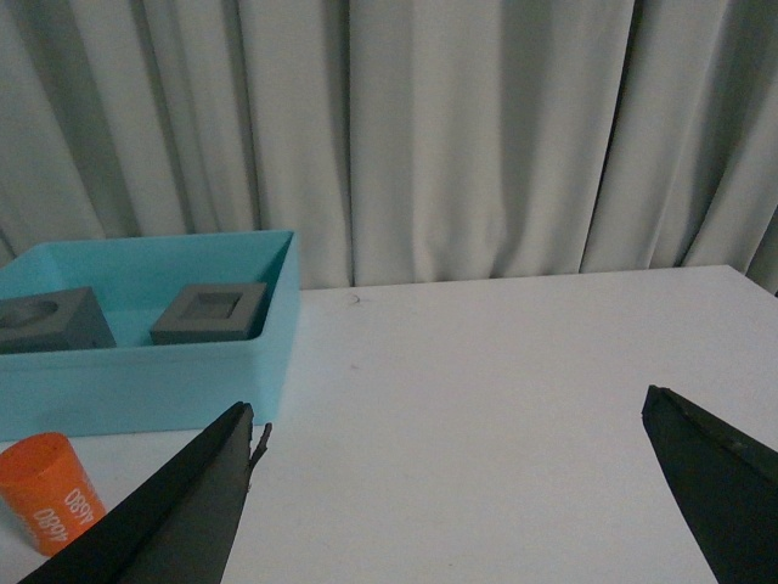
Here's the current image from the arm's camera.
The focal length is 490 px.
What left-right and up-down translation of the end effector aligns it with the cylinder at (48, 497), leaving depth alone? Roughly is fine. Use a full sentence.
For a straight-on approach to the cylinder at (48, 497), shift the end effector 239 mm to the left and 209 mm down.
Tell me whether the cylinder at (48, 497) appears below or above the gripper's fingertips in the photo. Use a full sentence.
In the photo, the cylinder at (48, 497) is below the gripper's fingertips.
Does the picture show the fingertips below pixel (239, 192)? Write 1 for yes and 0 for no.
1.
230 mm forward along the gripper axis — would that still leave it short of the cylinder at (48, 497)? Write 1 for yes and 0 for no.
0
